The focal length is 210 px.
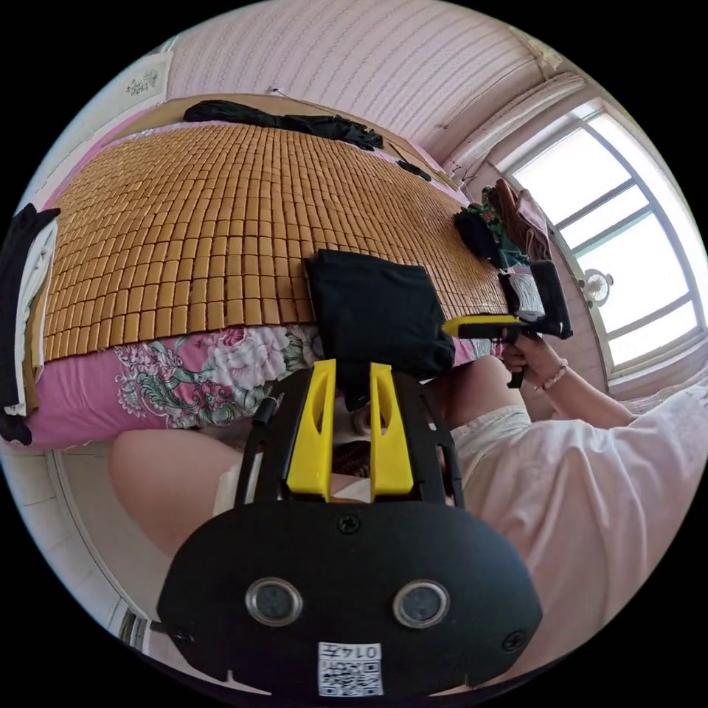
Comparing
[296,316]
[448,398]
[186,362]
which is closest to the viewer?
[186,362]

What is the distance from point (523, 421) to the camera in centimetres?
38.8

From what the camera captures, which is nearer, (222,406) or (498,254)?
(222,406)

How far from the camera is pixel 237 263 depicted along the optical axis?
315 mm

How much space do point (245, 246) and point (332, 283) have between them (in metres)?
0.19

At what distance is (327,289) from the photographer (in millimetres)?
372

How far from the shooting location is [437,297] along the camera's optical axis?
0.58 m

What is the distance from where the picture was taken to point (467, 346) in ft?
2.01

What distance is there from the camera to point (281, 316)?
33.5 cm

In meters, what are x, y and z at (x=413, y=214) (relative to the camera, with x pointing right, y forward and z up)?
(0.227, 0.715, 0.604)

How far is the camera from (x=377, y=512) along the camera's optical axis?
49 mm

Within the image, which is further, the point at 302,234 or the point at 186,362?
the point at 302,234

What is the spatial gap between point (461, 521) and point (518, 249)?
1.25 meters

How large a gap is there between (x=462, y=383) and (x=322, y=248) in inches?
22.65

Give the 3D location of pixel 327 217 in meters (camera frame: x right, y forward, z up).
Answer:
(-0.080, 0.466, 0.376)

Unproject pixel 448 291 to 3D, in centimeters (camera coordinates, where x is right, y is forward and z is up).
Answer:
(29.9, 62.9, 22.9)

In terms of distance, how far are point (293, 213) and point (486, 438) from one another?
2.192ft

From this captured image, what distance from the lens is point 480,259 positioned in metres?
0.92

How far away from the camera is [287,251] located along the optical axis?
381 mm

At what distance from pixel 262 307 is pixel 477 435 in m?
0.49

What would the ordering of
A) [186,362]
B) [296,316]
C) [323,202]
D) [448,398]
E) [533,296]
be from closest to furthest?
[186,362], [296,316], [323,202], [448,398], [533,296]

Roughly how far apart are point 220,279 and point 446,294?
2.021 feet

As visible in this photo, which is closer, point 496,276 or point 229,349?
point 229,349
